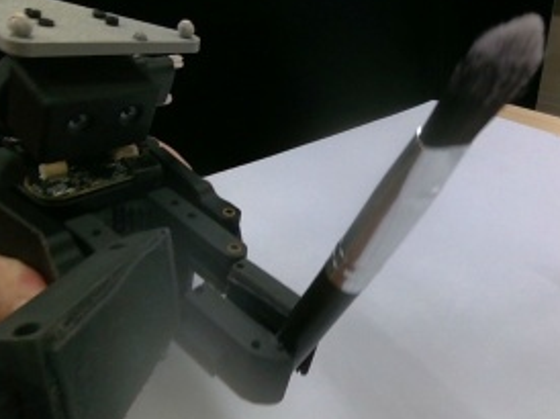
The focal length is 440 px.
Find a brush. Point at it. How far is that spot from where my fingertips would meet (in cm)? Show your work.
Where the fingertips would meet: at (383, 247), depth ≈ 11.2 cm
Brush: at (411, 182), depth ≈ 8.8 cm
Ahead = object depth - fingertip depth = 8.8 - 11.2 = -2.4 cm
Right of the fingertips ≈ 0.4 cm
Down from the fingertips ≈ -1.5 cm
Distance = sqrt(ahead^2 + right^2 + down^2) = sqrt((-2.4)^2 + 0.4^2 + (-1.5)^2) = 2.9 cm
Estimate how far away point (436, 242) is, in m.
0.334
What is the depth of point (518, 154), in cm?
44.2
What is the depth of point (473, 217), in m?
0.356
